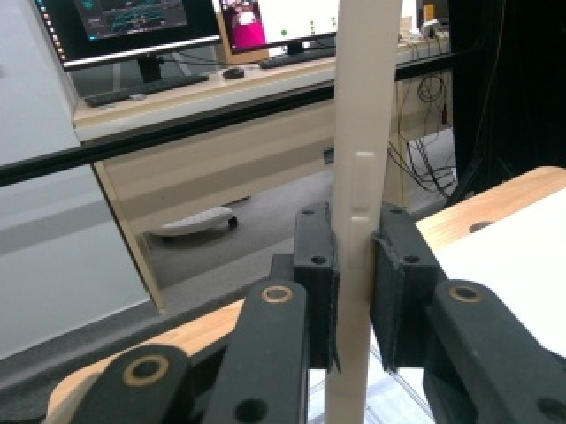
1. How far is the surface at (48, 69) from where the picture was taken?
1.08 metres
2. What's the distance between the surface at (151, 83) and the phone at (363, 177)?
1.61 metres
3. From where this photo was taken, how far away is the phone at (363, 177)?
0.09 metres
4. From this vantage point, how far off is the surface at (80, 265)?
1.30 metres
